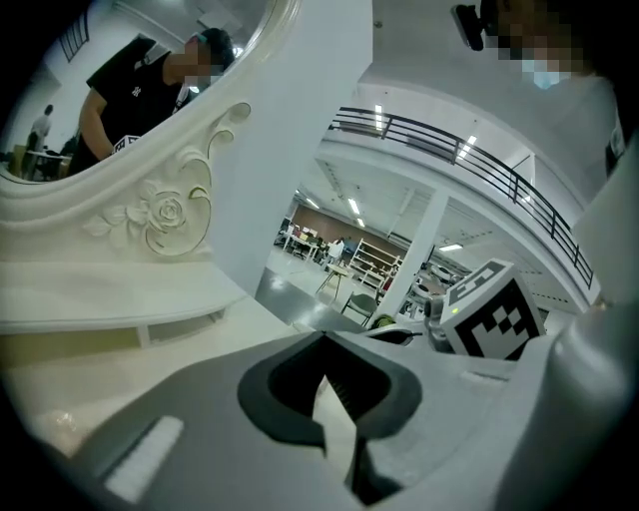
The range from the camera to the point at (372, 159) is 201.5 cm.
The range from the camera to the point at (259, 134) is 29.2 cm.
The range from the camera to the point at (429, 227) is 179.3 cm.
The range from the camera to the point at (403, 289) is 192.3 cm.
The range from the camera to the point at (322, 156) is 238.2 cm.
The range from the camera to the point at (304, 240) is 437.1 cm.
